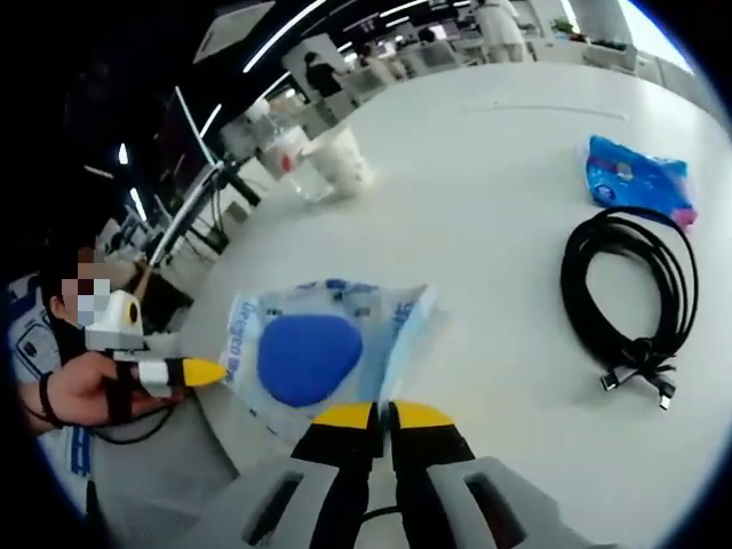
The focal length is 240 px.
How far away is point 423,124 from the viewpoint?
342 millimetres

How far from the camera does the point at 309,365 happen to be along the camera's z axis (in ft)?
0.54

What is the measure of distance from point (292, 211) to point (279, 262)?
0.12 m

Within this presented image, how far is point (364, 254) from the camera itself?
0.708ft

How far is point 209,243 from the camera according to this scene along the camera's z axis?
1.27 metres

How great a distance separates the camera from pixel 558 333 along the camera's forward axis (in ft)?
0.34

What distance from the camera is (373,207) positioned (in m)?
0.25

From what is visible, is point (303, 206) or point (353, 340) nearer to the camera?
point (353, 340)

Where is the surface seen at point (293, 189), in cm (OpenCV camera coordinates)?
(-16.7, -19.3, 43.6)

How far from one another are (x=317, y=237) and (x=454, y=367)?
0.699 feet

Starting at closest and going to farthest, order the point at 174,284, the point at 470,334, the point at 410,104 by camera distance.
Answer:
the point at 470,334
the point at 410,104
the point at 174,284

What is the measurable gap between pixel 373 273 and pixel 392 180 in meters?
0.14

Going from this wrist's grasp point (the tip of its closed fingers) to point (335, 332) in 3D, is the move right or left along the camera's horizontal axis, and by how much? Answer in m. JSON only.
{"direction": "left", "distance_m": 0.041}

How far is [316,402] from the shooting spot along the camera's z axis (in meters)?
0.15

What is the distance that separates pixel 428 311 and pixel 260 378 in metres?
0.15

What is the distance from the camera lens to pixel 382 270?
7.65 inches

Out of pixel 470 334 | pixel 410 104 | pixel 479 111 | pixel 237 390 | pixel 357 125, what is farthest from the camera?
pixel 357 125

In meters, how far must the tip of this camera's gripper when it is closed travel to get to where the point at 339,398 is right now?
0.04

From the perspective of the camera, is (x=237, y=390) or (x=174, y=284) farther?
(x=174, y=284)

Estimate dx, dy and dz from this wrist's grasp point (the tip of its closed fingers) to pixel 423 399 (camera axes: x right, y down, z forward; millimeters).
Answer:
(15, 8, -3)

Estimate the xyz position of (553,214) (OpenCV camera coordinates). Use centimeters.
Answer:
(13.4, -5.5, 14.4)

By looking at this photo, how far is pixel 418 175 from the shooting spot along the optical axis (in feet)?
0.82

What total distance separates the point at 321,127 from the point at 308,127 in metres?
0.28

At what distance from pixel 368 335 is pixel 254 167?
75.27 inches

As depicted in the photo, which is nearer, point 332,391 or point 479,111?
point 332,391

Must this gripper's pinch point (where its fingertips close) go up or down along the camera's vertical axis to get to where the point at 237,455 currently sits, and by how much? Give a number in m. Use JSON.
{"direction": "down", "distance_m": 0.101}

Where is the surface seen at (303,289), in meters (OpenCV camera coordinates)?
(-0.067, 0.003, 0.214)
